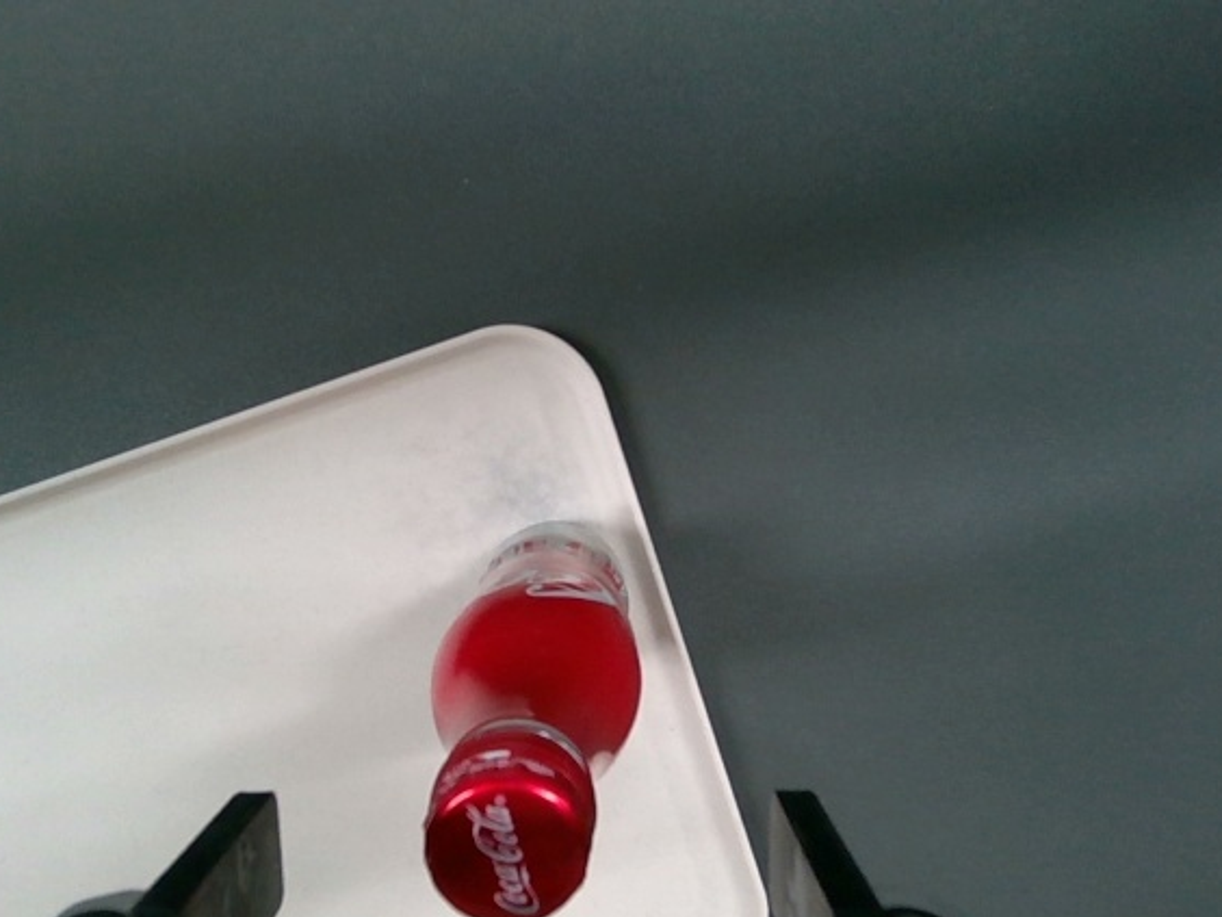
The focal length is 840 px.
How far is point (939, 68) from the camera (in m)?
0.287
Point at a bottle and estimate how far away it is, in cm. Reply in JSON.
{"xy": [538, 666], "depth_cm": 18.5}
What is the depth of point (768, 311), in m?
0.297
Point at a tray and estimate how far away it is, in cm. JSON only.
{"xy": [204, 616], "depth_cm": 31.0}
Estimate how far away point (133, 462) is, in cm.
30.2
